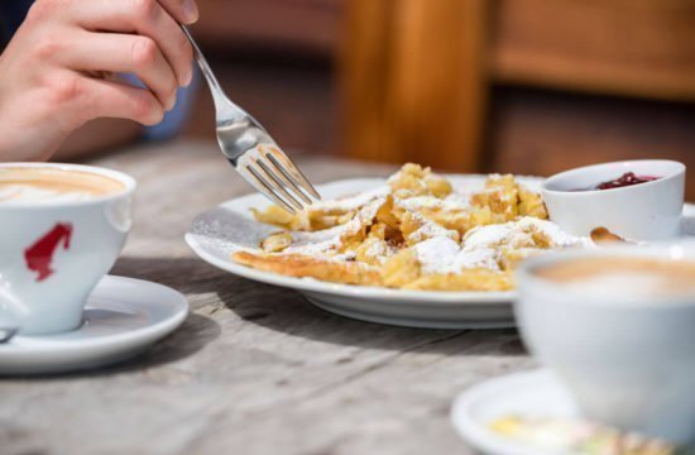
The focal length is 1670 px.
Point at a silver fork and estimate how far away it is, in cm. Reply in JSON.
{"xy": [254, 148], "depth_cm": 98.7}
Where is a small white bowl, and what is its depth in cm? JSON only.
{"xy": [618, 202], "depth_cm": 90.7}
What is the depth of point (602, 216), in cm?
91.1
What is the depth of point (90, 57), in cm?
93.3
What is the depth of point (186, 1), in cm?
94.4
